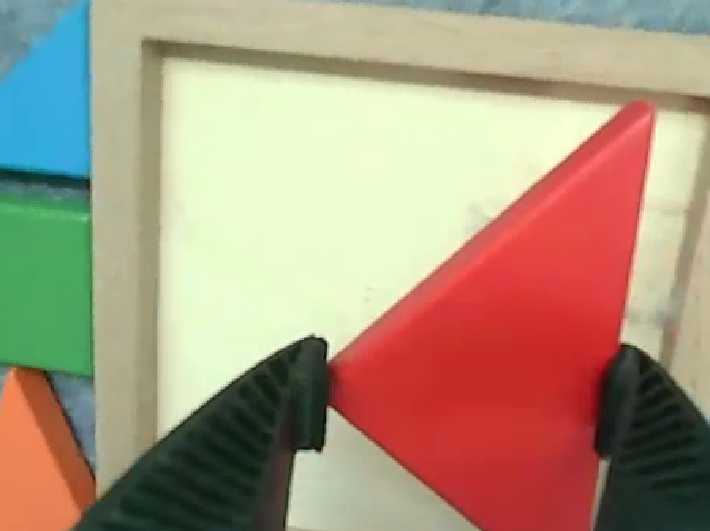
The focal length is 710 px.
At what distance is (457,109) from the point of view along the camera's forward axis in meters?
0.13

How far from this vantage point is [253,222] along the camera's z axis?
142 millimetres

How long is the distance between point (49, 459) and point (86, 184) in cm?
5.9

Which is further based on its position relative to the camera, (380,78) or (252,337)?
(252,337)

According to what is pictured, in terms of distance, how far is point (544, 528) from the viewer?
0.417 ft

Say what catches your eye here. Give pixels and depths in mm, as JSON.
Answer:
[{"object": "red triangle", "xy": [527, 289], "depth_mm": 112}, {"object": "square wooden tray", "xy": [434, 26], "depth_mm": 118}]

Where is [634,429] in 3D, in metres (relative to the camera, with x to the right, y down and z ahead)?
(0.039, 0.023, 0.099)

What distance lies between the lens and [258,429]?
10.1 cm

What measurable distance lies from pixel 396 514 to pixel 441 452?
37 millimetres

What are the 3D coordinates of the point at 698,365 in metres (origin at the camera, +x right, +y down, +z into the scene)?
(0.061, 0.018, 0.125)

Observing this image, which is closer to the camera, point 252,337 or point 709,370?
point 709,370

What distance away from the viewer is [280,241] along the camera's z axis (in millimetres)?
142

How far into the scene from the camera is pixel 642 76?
11.4 centimetres

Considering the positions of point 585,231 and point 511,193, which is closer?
point 585,231

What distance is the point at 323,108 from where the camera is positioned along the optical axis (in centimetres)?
13.2

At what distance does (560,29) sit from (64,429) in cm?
13.2

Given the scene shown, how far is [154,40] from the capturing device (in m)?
0.13

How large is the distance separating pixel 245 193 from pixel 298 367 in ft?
0.14
